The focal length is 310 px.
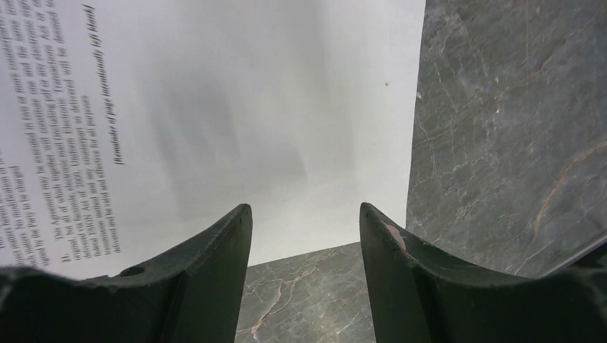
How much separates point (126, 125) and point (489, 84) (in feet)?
0.775

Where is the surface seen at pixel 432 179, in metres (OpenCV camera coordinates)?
(0.092, 0.005, 0.228)

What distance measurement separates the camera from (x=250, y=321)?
19.9cm

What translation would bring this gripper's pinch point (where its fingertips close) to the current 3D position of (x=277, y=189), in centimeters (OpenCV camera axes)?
(-1.6, -0.8, 3.2)

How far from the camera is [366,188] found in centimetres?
20.6

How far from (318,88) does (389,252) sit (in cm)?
10.9

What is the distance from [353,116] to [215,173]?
87 millimetres

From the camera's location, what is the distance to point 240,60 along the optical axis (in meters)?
0.154

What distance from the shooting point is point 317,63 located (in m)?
0.169

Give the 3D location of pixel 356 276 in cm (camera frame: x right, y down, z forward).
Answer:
(3.5, 7.5, 22.4)

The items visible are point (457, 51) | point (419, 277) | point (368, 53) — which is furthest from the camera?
point (457, 51)

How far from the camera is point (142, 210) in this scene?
0.156 metres

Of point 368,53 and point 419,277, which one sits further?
point 368,53

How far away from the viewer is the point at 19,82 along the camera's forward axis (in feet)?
0.409

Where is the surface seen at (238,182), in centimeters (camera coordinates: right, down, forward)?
(-3.9, 0.6, 17.1)

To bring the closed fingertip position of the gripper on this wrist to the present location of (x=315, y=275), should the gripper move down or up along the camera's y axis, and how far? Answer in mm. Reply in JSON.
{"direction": "down", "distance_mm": 51}

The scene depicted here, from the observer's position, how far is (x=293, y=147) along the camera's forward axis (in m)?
0.178

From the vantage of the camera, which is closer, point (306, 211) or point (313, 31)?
point (313, 31)

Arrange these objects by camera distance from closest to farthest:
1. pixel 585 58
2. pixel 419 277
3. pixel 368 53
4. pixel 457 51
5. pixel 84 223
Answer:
pixel 419 277 < pixel 84 223 < pixel 368 53 < pixel 457 51 < pixel 585 58

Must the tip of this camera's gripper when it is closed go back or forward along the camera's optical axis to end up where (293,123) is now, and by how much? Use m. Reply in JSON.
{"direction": "forward", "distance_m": 0.024}

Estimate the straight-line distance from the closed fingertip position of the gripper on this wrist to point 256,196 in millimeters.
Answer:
40

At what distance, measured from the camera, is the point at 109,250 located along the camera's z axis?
0.155 metres

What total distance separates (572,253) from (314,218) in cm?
33.0

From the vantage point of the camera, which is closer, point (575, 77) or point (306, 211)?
point (306, 211)

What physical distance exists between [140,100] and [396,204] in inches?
6.71

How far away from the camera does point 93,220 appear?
148mm

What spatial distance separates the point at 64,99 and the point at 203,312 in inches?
4.54
